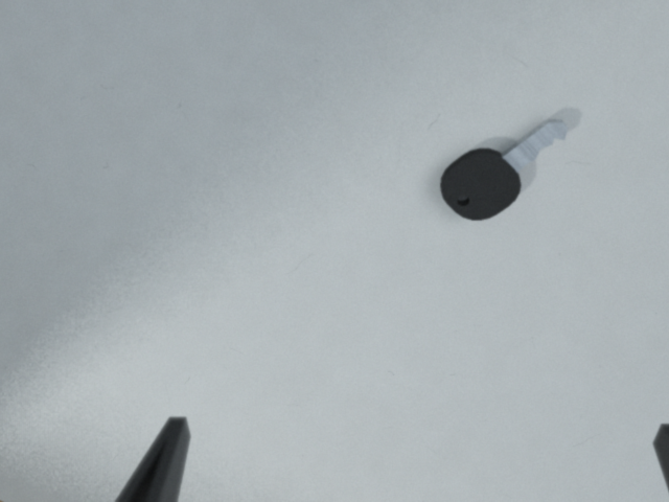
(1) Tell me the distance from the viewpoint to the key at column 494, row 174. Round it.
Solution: 20 cm
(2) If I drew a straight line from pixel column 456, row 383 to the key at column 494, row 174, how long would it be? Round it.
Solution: 10 cm
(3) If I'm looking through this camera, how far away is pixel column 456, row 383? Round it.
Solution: 27 cm
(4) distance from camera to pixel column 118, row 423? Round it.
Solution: 30 cm
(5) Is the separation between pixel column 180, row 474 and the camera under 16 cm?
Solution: yes
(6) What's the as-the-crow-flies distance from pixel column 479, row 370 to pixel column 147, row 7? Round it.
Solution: 18 cm
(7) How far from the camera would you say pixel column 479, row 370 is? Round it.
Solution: 26 cm
